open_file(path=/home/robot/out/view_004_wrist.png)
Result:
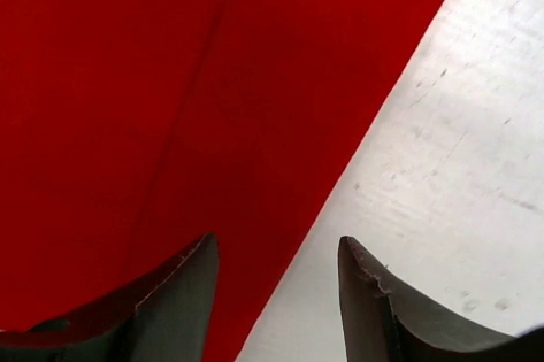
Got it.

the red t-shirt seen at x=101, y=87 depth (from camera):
0.181 m
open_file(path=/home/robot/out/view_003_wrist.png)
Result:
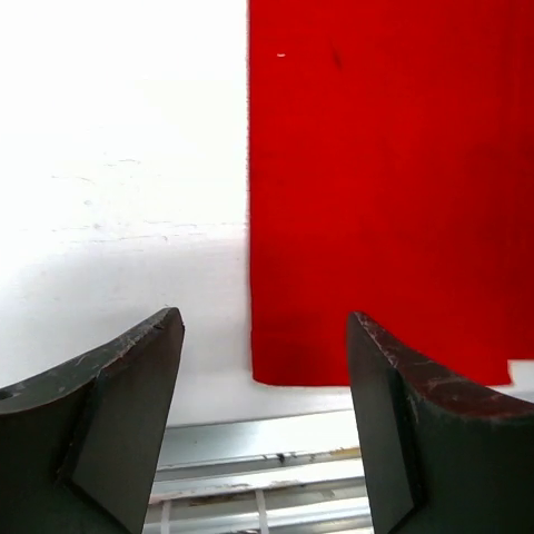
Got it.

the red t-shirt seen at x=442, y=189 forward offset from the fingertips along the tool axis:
0.076 m
